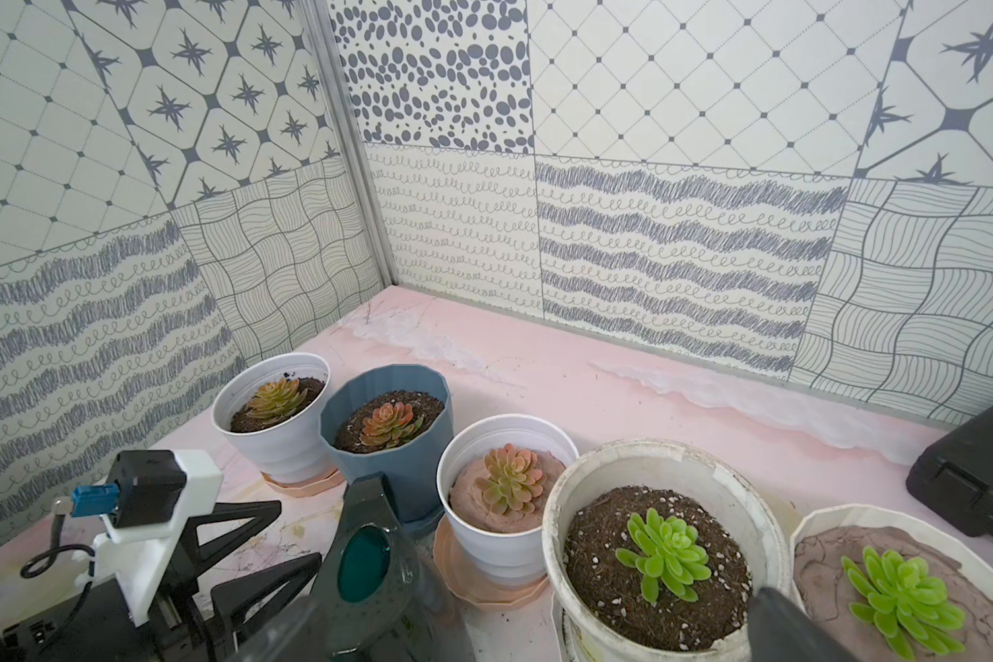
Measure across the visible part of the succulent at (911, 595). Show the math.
Actual size ≈ 5.1 cm
Opposite edges: (876, 627), (934, 576)
Size in the image = √((934 - 876)² + (627 - 576)²) = 77 px
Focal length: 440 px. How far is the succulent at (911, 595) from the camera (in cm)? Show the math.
Depth = focal length × actual size / size in the image = 440 × 5.1 / 77 = 29.1 cm
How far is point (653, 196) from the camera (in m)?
0.621
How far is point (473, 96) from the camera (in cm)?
68.2
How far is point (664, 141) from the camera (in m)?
0.578
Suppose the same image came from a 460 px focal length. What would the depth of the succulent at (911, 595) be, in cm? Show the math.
Depth = focal length × actual size / size in the image = 460 × 5.1 / 77 = 30.5 cm
